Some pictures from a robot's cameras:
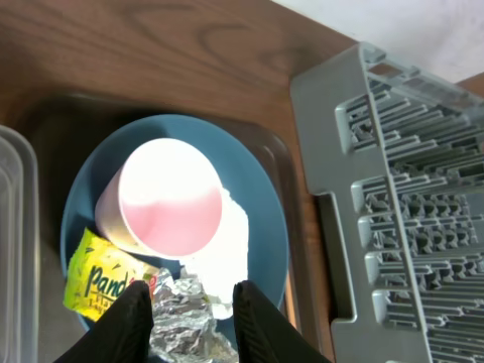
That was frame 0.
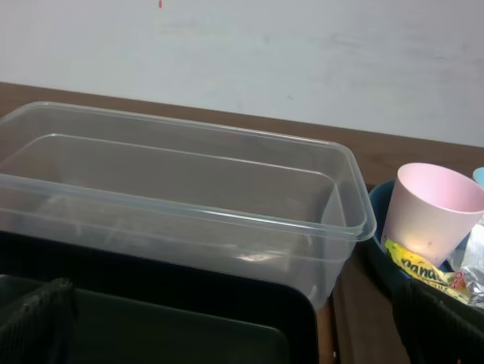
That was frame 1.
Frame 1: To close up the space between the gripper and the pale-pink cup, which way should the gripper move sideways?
Right

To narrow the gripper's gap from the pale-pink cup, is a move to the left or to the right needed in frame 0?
Left

